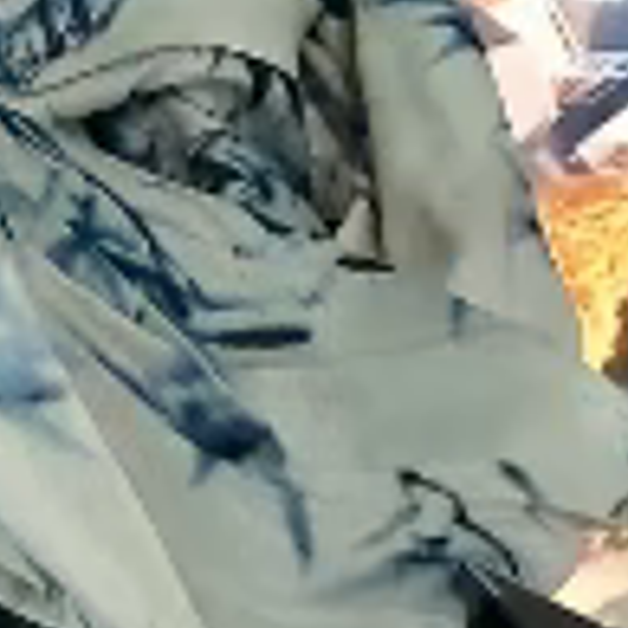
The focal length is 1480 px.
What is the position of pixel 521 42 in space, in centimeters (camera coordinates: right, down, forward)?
(6.2, -8.2, 47.3)

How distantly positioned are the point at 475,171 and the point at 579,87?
4.5 cm

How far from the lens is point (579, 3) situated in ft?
1.547

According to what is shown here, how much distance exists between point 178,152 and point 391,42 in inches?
2.86

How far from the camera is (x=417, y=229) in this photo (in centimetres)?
44.4

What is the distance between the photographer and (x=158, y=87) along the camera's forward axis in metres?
0.450

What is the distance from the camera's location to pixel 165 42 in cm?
45.3

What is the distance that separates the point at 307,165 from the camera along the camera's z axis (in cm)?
47.0

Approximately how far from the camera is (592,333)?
43.2 cm

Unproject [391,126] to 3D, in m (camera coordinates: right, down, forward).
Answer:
(0.023, -0.056, 0.457)

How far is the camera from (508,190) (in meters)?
0.443

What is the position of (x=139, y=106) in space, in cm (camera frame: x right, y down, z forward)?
(-5.4, -6.3, 45.9)

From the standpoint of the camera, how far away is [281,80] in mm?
457

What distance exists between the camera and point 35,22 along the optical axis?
48.3cm

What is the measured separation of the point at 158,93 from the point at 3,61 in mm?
64

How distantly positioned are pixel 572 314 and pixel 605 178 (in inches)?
1.72
